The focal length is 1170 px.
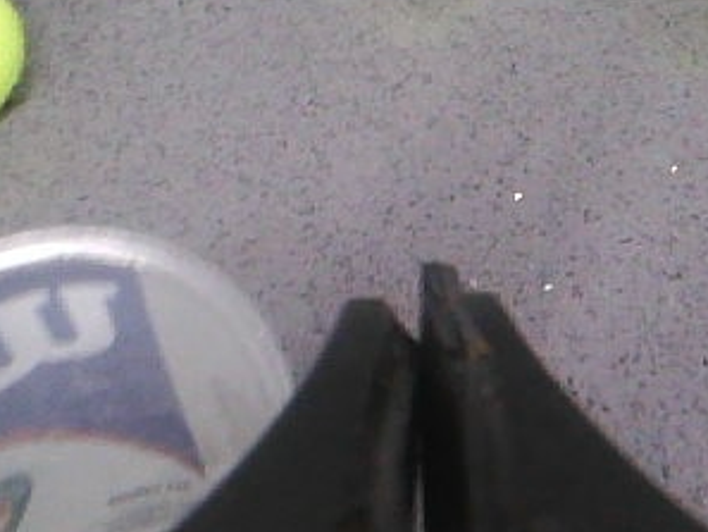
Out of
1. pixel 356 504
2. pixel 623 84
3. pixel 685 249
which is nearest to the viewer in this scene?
pixel 356 504

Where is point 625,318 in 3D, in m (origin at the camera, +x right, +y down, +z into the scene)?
(0.098, 0.019, 0.426)

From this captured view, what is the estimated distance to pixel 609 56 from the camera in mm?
482

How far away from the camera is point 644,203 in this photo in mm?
448

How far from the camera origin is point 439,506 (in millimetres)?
106

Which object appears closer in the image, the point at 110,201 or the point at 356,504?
the point at 356,504

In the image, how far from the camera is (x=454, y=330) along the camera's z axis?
0.362 feet

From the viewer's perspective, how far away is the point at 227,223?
45.1cm

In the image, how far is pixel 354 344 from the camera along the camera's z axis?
0.11 m

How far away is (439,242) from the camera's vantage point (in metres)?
0.44

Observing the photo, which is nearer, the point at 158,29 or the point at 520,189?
the point at 520,189

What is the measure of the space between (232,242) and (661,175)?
0.17 meters

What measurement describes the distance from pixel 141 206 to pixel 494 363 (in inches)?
14.41

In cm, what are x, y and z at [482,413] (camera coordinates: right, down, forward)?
(1.0, 1.2, 9.5)

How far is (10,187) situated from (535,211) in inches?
8.00

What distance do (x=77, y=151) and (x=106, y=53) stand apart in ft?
0.16

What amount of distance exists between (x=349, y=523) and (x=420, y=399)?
0.126 ft

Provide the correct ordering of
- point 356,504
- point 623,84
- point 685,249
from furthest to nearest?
1. point 623,84
2. point 685,249
3. point 356,504

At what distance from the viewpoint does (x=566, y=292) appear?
43.2cm

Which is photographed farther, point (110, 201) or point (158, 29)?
point (158, 29)

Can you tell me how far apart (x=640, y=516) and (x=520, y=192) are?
1.238 ft

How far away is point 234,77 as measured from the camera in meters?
0.48

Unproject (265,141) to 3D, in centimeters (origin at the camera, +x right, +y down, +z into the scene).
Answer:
(-3.5, -4.9, 46.7)
